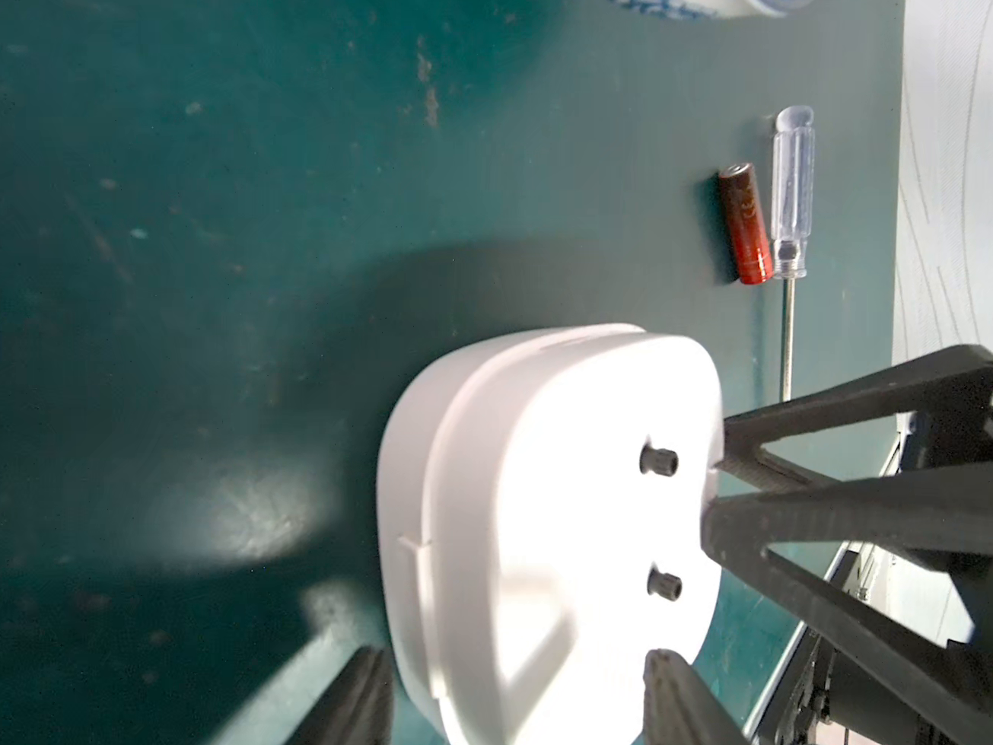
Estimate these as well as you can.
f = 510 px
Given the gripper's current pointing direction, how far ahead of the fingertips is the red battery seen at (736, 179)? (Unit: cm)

15.2

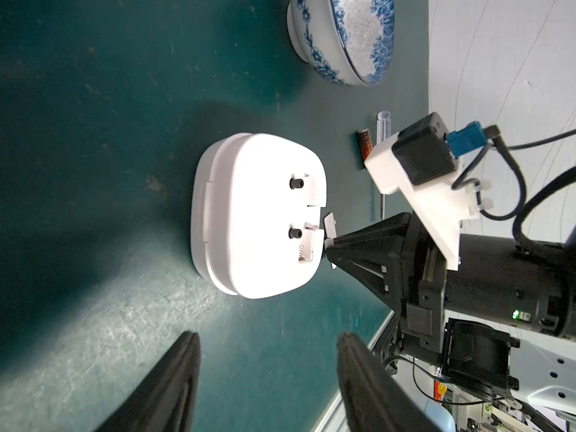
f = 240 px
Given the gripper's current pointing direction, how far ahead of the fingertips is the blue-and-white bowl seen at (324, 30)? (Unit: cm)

11.9

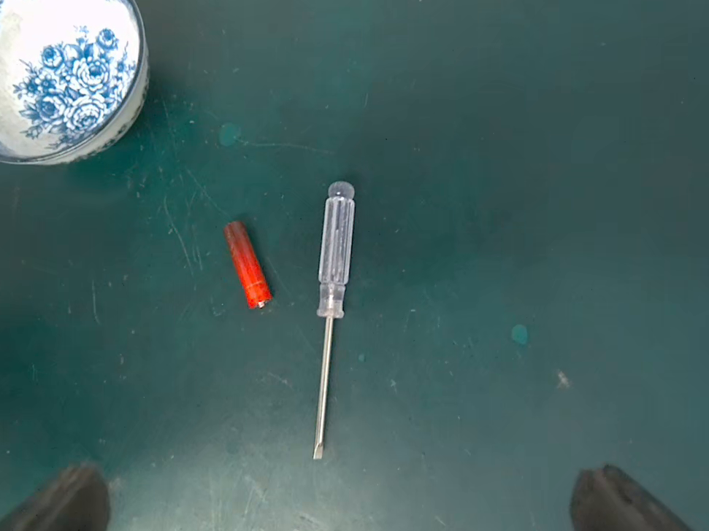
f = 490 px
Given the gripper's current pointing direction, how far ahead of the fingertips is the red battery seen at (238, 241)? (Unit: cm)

20.1

